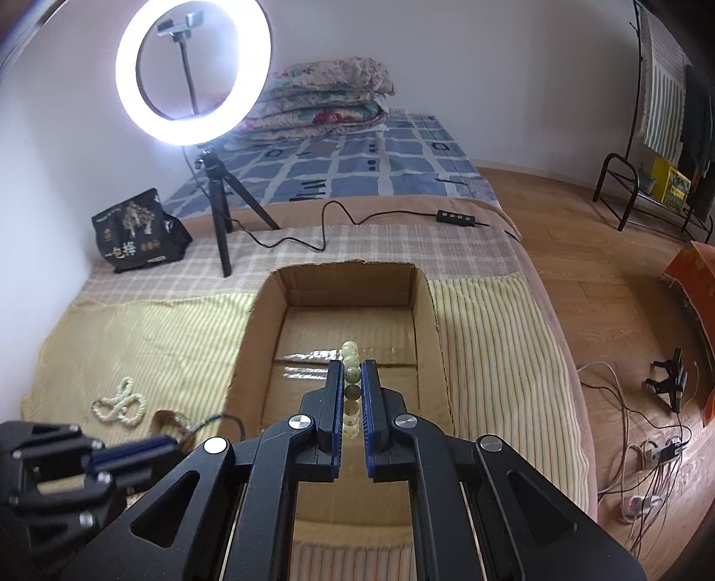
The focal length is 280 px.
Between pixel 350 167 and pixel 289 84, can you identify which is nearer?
pixel 350 167

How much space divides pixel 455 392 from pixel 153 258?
56.4 centimetres

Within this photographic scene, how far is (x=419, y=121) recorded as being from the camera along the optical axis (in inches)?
42.55

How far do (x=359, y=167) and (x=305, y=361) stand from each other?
590mm

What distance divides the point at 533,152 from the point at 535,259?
976mm

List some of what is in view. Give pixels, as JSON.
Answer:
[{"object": "pale bead bracelet", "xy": [351, 373]}]

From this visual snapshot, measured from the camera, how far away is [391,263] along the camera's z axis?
0.287m

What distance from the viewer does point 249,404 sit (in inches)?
9.01

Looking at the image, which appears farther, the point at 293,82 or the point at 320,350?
the point at 293,82

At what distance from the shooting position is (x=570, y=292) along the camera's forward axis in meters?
0.724

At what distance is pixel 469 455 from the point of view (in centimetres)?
6.5

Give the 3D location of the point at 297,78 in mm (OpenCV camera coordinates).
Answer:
(-200, -806, 762)

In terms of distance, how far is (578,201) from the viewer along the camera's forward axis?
3.716 feet

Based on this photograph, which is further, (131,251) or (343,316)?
(131,251)

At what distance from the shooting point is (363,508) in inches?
7.13

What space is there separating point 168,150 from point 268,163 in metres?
0.413

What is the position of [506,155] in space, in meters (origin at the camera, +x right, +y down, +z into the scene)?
(0.938, -0.864, 1.324)

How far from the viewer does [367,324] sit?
1.013 ft
